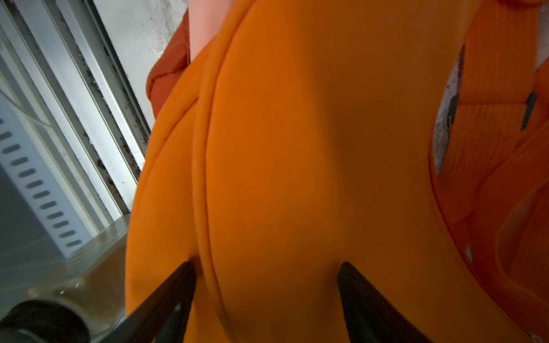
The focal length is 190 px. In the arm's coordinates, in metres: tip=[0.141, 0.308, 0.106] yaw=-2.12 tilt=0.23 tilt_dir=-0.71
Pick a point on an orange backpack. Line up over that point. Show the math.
Orange backpack: pixel (290, 182)
Where the gripper would land: (269, 276)
Offset right in the image ≈ 0.007 m
Offset up in the image ≈ 0.048 m
Image right, in the arm's axes = (cos(yaw), sin(yaw)) = (cos(-2.12), sin(-2.12)) = (-0.522, -0.853)
Image up, in the arm's axes = (-sin(yaw), cos(yaw)) = (0.853, -0.522)
Move = offset right × image right + offset up × image up = 0.007 × (-0.522, -0.853) + 0.048 × (0.853, -0.522) = (0.037, -0.031) m
Target = tip + move = (0.141, 0.308) + (0.037, -0.031) = (0.178, 0.277) m
Length of the move = √(0.037² + (-0.031)²) = 0.048 m
Lined up to begin with (within 0.02 m)? 0.048 ≥ 0.02, so no
